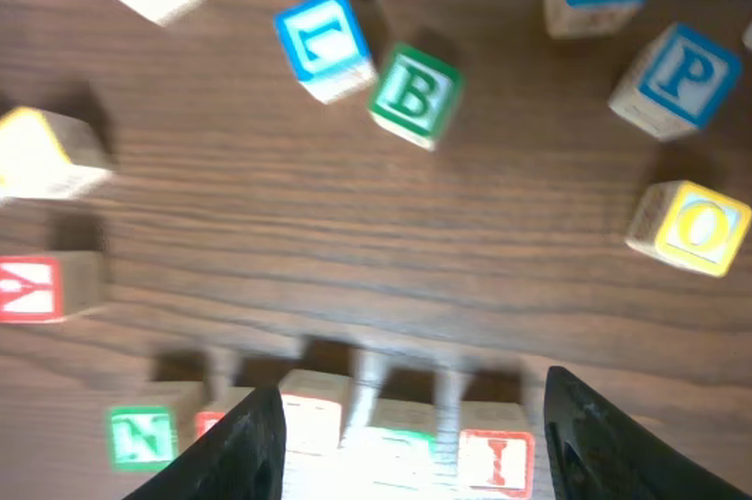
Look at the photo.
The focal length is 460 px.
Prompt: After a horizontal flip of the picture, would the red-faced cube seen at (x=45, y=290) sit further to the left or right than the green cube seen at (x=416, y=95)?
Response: right

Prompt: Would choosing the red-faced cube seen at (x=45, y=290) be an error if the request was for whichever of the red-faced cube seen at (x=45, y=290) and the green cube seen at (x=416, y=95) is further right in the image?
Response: yes

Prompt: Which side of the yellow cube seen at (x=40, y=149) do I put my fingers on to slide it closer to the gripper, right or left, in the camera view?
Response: left

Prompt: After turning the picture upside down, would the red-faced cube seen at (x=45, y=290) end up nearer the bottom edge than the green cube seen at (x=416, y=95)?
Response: no

